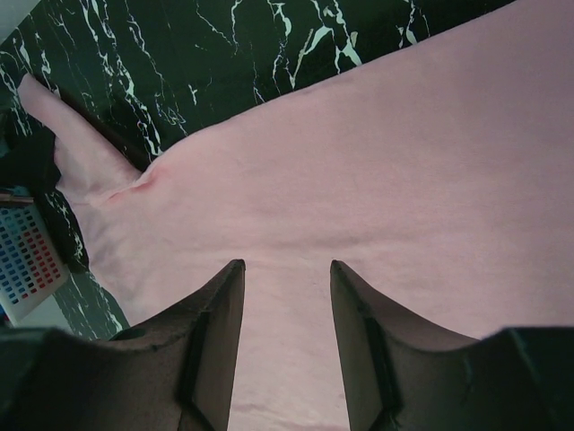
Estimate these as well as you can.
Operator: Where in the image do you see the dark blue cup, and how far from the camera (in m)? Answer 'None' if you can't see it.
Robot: None
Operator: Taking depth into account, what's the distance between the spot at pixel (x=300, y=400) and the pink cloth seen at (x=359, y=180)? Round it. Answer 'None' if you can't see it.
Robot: 0.26 m
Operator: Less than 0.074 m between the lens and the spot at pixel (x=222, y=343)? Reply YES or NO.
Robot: NO
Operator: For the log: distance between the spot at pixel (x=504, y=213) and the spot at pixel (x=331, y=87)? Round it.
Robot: 0.12 m
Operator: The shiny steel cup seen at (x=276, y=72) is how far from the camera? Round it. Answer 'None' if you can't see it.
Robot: None
